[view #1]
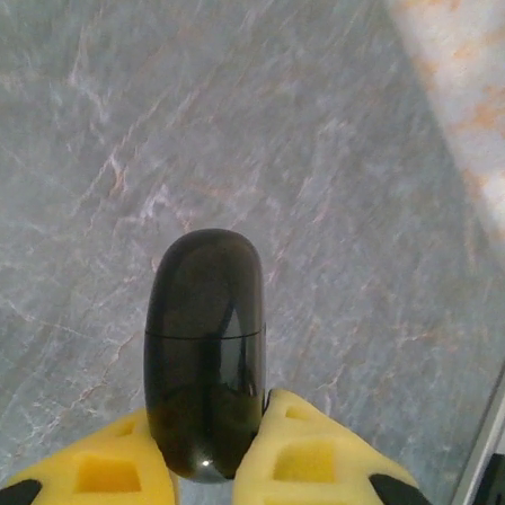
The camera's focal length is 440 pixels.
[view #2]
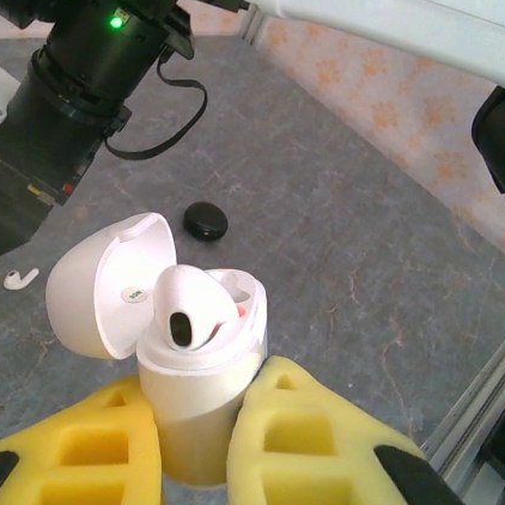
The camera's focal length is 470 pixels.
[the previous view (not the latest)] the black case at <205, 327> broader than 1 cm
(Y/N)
Y
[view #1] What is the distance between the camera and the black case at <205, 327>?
7.0 cm
